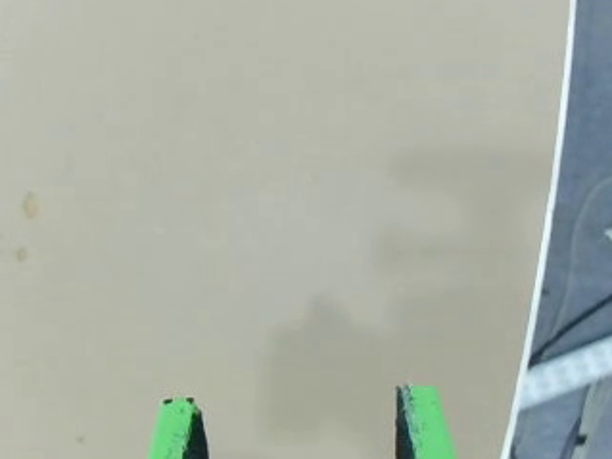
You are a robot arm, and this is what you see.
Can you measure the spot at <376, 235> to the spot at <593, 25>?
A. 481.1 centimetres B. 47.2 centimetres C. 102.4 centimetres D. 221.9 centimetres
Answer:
C
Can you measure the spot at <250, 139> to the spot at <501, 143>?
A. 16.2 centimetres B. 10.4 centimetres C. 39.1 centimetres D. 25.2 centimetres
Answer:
B
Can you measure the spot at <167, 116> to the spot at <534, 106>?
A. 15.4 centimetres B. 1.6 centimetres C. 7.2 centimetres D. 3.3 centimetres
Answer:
A
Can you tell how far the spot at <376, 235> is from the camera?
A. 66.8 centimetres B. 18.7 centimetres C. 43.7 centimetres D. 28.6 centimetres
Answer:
D
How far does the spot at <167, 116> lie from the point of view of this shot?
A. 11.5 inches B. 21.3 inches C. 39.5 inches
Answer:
A
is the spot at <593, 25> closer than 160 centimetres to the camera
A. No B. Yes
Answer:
B
